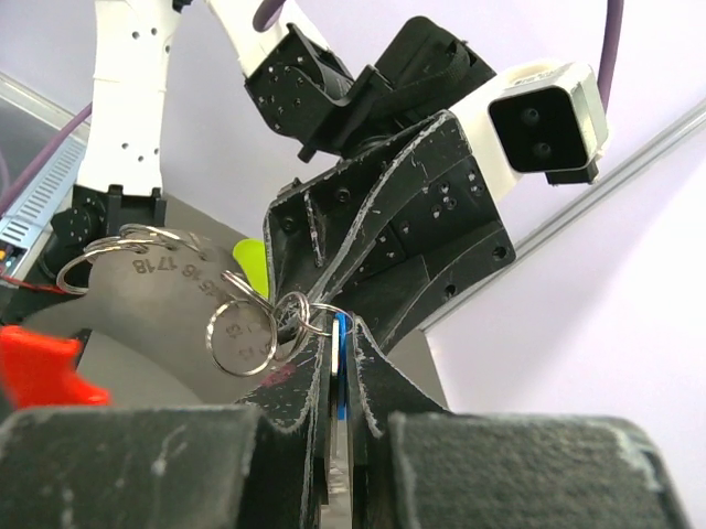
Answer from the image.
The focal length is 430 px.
**Question:** Along the viewing direction, how far away is the spot at pixel (140, 109)? [inches] Format: JSON
**Answer:** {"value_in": 16.4}

**Question:** Need depth of the spot at pixel (252, 400) from the camera. [inches] Format: JSON
**Answer:** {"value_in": 3.2}

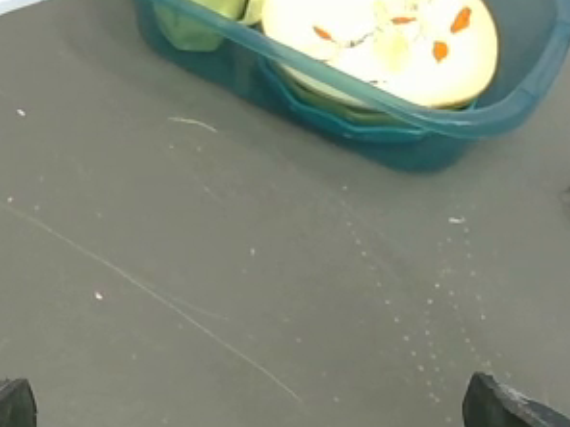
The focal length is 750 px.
**Question:** Along the viewing direction, how far away is the spot at pixel (185, 235)? [inches] Format: JSON
**Answer:** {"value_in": 21.2}

**Question:** Need depth of the spot at pixel (260, 14) from the camera. [inches] Format: JSON
**Answer:** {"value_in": 23.7}

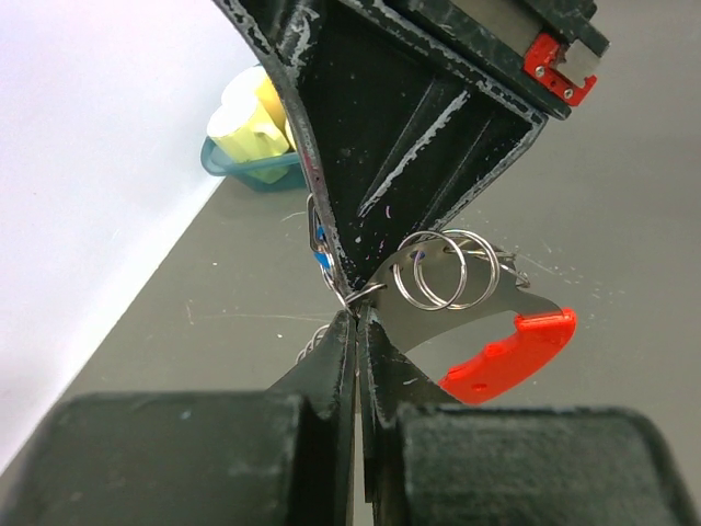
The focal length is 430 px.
**Question:** Along the viewing direction, how far away is the spot at pixel (584, 297)? [inches] Format: JSON
**Answer:** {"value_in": 14.6}

**Question:** Need depth of the spot at pixel (21, 56) from the camera. [inches] Format: JSON
**Answer:** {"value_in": 20.2}

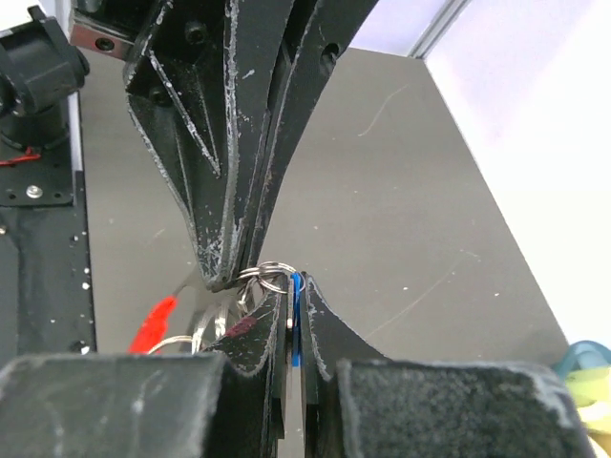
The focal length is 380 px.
**Question:** Along the viewing direction, how far away is the spot at pixel (22, 88)? [inches] Format: JSON
**Answer:** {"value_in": 12.8}

**Question:** Need depth of the spot at pixel (29, 198) from the camera. [inches] Format: JSON
**Answer:** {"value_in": 15.6}

